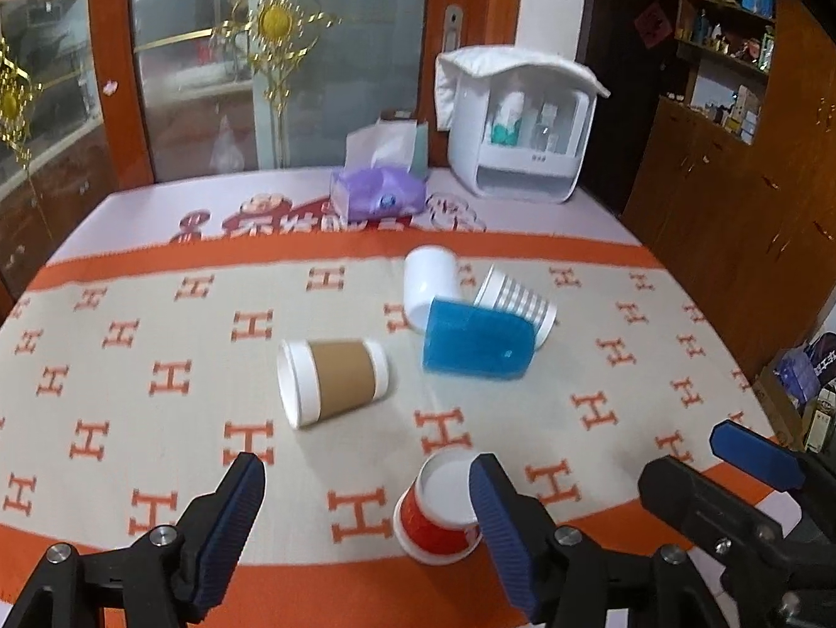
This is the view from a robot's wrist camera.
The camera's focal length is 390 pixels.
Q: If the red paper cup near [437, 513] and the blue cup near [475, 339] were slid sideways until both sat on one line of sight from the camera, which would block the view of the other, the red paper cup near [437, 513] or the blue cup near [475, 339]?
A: The red paper cup.
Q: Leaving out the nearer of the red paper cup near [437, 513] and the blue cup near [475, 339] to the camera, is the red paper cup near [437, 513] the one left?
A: No.
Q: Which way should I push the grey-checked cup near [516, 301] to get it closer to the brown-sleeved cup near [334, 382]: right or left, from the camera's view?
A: Left.
